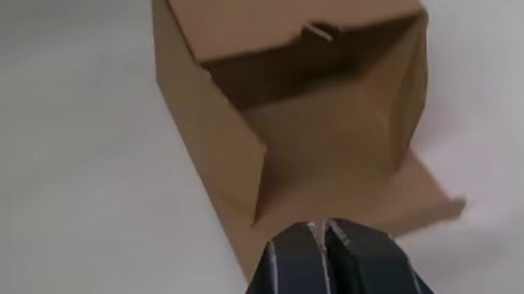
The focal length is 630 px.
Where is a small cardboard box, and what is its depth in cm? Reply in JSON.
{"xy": [289, 29], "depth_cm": 25.4}
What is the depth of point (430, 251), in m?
0.28
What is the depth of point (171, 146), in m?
0.30
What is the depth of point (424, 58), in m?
0.27
